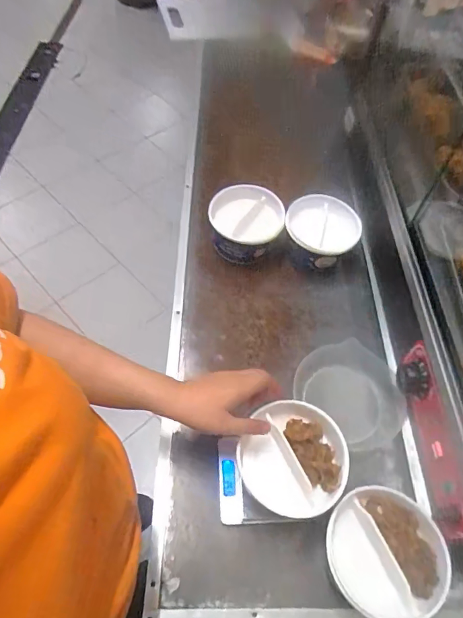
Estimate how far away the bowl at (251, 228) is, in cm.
74.0
